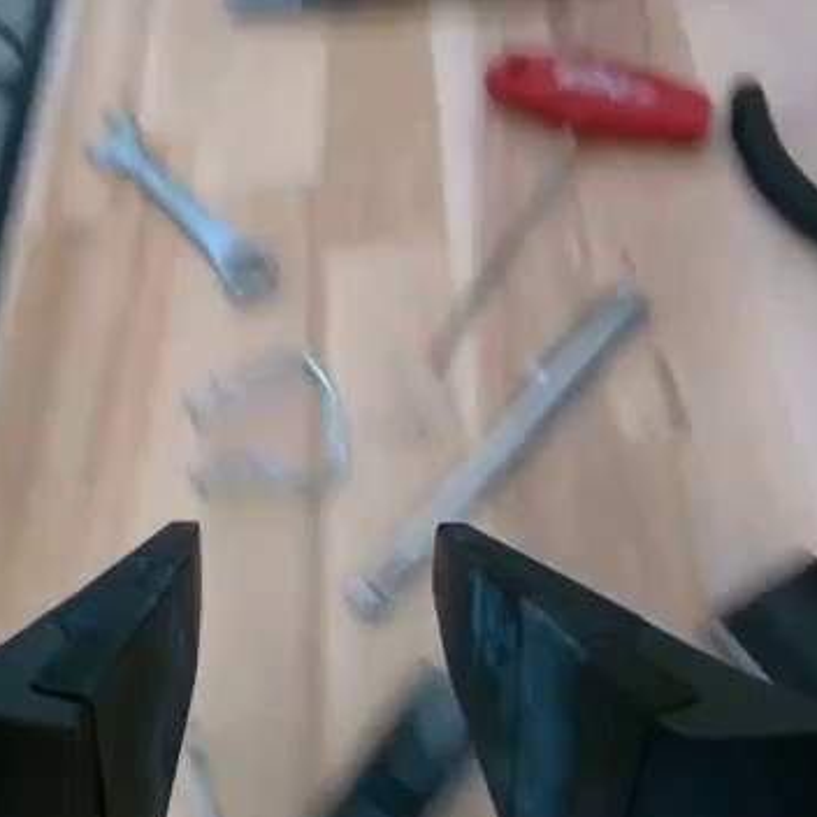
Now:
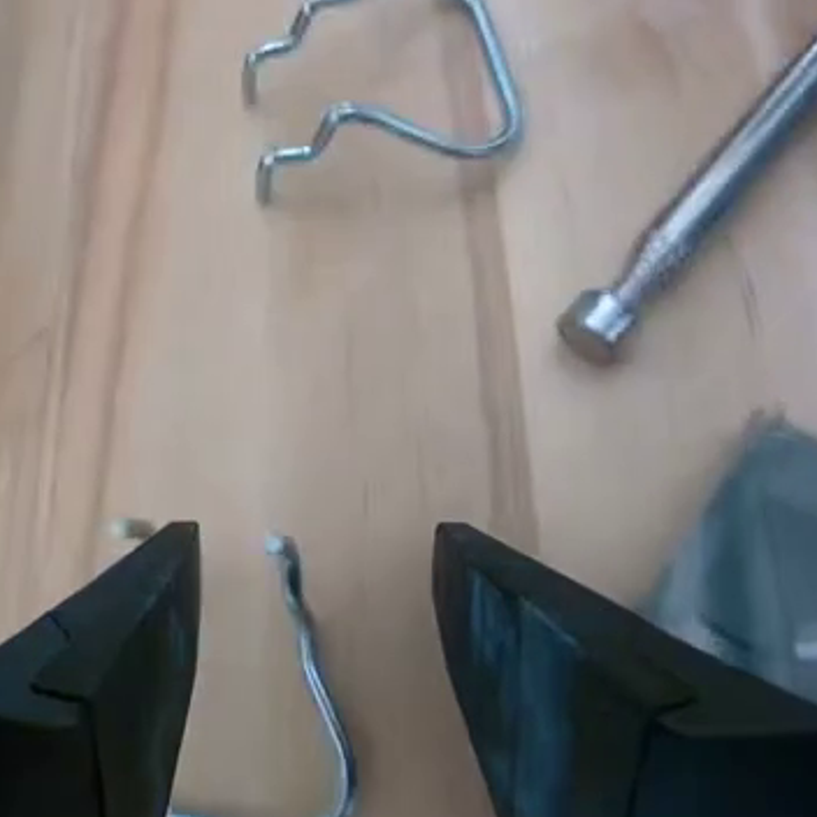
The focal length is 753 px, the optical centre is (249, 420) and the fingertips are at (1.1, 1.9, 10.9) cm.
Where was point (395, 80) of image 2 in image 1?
[278, 430]
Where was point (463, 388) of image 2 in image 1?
[292, 626]
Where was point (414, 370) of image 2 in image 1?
[268, 611]
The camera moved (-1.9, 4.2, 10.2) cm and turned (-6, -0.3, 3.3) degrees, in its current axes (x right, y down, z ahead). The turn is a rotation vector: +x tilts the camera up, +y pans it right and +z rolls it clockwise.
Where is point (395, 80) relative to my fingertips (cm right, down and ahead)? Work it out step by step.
Match in image 1: (278, 430)
Lens distortion: small
With the camera's turn undone = (278, 430) rotated by (6, 0.3, -3.3) degrees = (280, 349)
Shift in y = 349 - 80 = 269 px
Pixels from centre = 349 - 420 = -71 px
Depth = (focal length * move down - pixels from centre * move ahead) / shift = (753 * 4.2 - (-71) * 10.2) / 269 = (3162.6 - (-724.2)) / 269 = 3886.8 / 269 = 14.4 cm
Right of the camera = (x - centre x) * depth / focal length = (395 - 249) * 14.4 / 753 = 2.8 cm
Down from the camera = (y - centre y) * depth / focal length = (80 - 420) * 14.4 / 753 = -6.5 cm
Offset = (right, down, depth) - fingertips = (2.8, -6.5, 14.4) - (1.1, 1.9, 10.9) = (1.7, -8.4, 3.5) cm
Between the fingers? no
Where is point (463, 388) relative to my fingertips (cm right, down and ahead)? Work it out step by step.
Match in image 1: (292, 626)
Lens distortion: small
With the camera's turn undone = (292, 626) rotated by (6, 0.3, -3.3) degrees = (304, 541)
Shift in x = 304 - 463 = -159 px
Pixels from centre = 304 - 249 = 55 px
Depth = (focal length * move right - pixels from centre * move ahead) / shift = (753 * (-1.9) - 55 * 10.2) / (-159) = (-1430.7 - 561) / (-159) = -1991.7 / (-159) = 12.5 cm
Right of the camera = (x - centre x) * depth / focal length = (463 - 249) * 12.5 / 753 = 3.6 cm
Down from the camera = (y - centre y) * depth / focal length = (388 - 420) * 12.5 / 753 = -0.5 cm
Offset = (right, down, depth) - fingertips = (3.6, -0.5, 12.5) - (1.1, 1.9, 10.9) = (2.5, -2.4, 1.6) cm
Between the fingers? no
